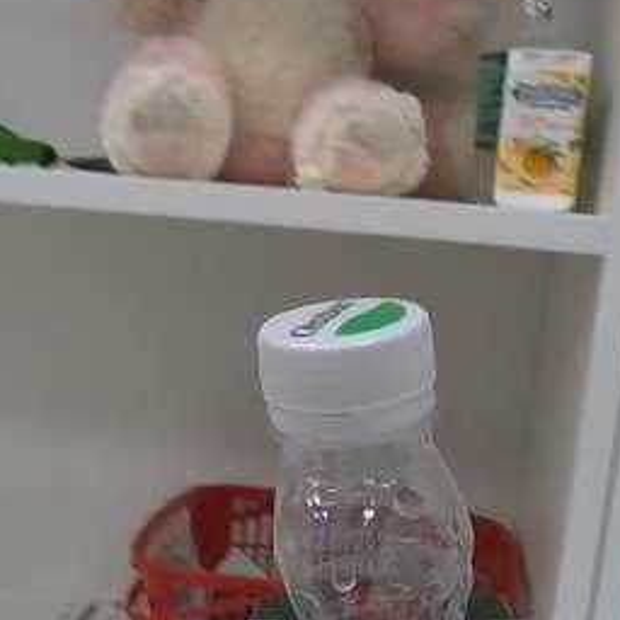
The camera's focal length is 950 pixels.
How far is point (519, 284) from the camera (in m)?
0.67
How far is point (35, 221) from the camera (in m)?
0.70
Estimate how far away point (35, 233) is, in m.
0.70
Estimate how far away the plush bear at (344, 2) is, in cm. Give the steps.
True size ≈ 21.1 cm
Edge pixels: (119, 2), (478, 2)
Size in pixels = 478 − 119 = 359 px
Distance = focal length × true size ÷ size in pixels = 950 × 21.1 ÷ 359 = 55.8 cm
